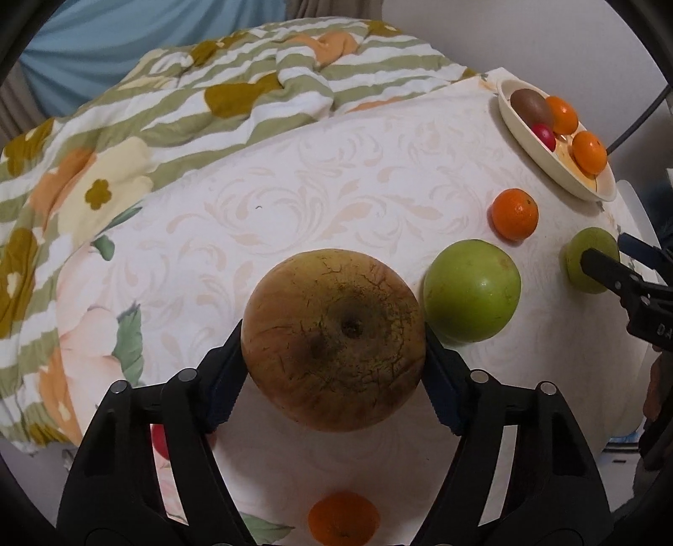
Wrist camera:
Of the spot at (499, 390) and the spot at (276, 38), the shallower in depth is the spot at (499, 390).
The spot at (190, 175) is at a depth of 17.7cm.
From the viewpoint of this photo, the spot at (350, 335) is 7.7cm away.
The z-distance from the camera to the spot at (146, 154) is 39.4cm.
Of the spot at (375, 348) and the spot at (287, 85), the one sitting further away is the spot at (287, 85).
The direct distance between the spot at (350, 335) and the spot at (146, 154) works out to 55.4cm.
